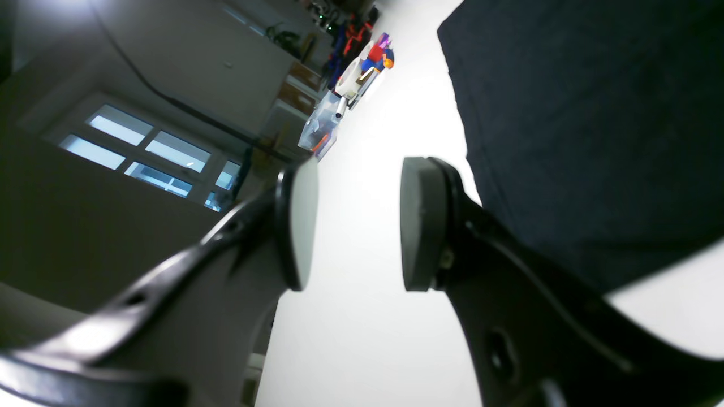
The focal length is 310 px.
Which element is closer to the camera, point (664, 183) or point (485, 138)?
point (664, 183)

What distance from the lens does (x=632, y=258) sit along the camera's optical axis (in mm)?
160

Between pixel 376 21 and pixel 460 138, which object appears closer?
pixel 460 138

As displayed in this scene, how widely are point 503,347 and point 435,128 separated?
35.6 cm

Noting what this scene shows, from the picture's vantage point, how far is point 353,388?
336 mm

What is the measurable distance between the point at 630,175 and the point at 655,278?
60 millimetres

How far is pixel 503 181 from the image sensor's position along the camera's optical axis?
259 mm

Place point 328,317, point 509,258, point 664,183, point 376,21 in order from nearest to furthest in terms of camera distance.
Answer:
point 509,258
point 664,183
point 328,317
point 376,21

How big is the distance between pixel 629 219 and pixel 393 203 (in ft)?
0.898

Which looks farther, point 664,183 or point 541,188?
point 541,188

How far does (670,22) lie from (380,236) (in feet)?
1.069

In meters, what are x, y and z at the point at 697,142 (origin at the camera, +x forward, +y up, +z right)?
(0.153, 0.033, 0.168)

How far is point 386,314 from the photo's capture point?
1.102ft

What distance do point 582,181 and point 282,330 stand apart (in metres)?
0.605

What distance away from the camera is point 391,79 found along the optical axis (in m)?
0.634

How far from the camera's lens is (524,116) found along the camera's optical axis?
26.6 centimetres

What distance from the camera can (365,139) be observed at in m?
0.634

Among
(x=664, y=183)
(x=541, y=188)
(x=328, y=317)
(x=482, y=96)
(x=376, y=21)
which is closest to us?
(x=664, y=183)

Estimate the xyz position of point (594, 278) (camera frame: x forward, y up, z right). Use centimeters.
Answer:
(17.2, -4.1, 12.8)

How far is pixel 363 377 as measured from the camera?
0.328 metres

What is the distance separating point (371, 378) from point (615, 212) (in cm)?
26.4

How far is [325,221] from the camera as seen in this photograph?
25.95 inches

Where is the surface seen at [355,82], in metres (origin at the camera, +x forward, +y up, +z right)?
(0.849, 0.344, -0.034)
